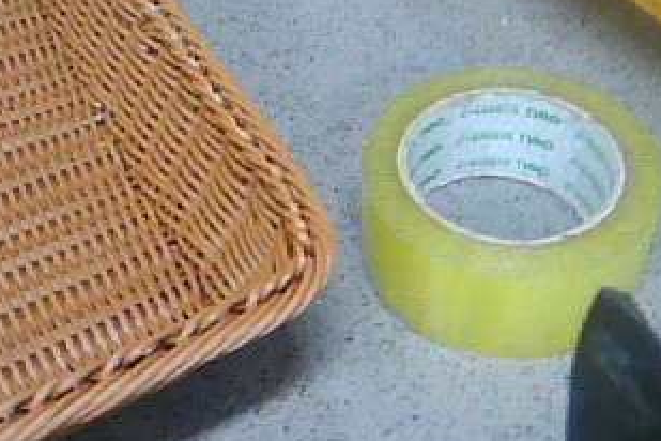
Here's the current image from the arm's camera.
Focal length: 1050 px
Can I get the width of the tape seen at (499, 296) in inches? Digits only.
4.0
